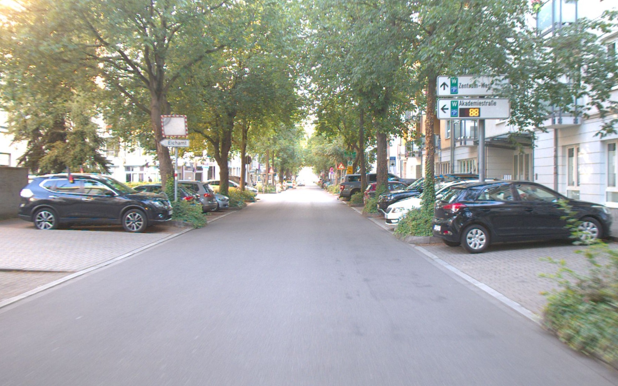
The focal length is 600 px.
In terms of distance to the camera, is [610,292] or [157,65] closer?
[610,292]

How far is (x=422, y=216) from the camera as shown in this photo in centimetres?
1681

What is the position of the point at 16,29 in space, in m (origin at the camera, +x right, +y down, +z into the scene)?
(-6.89, -3.68, 14.07)

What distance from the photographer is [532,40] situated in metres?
14.1

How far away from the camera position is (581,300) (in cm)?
623

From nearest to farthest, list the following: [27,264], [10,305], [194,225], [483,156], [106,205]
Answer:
[10,305] < [27,264] < [106,205] < [194,225] < [483,156]

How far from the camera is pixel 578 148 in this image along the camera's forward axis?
21.0 m

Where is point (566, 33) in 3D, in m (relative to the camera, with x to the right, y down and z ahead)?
(5.73, -3.38, 13.21)

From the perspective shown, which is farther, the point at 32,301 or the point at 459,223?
the point at 459,223

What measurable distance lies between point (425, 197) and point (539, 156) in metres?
9.60

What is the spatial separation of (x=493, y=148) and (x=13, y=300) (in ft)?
87.8

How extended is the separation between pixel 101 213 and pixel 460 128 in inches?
820

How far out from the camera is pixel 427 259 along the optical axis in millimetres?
12322

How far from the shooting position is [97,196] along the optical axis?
18350 millimetres

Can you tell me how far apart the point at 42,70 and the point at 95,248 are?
5.07 m

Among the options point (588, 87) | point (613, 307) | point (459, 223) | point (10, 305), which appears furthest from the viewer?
point (588, 87)

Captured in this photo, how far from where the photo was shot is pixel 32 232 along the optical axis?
17699 mm

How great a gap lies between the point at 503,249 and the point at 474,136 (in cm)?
2031

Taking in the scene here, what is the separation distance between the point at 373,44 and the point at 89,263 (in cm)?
821

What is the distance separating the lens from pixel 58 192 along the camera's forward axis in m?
18.6

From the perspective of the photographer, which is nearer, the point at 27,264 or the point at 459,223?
the point at 27,264

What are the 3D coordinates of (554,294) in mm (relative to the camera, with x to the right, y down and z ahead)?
(2667, 1051, 6481)

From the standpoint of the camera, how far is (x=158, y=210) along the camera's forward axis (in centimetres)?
1847
